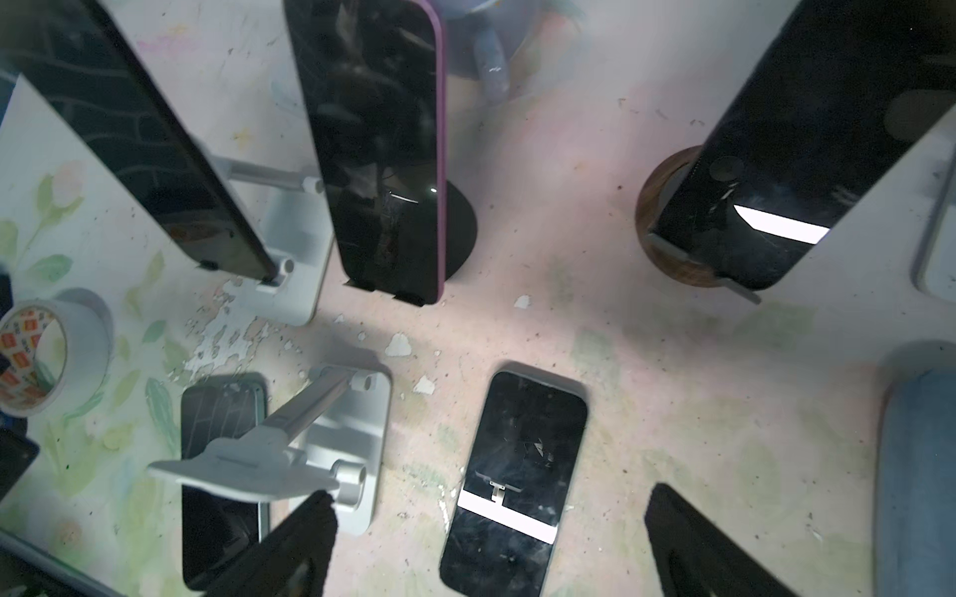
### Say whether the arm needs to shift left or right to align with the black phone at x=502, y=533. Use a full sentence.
To line up with the black phone at x=502, y=533, the gripper must shift right.

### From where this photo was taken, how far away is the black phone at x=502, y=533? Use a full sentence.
The image puts the black phone at x=502, y=533 at a depth of 23.2 centimeters.

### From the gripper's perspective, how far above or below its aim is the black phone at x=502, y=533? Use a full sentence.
The up/down move of the end effector in its own frame that lines it up with the black phone at x=502, y=533 is 14.4 centimeters down.

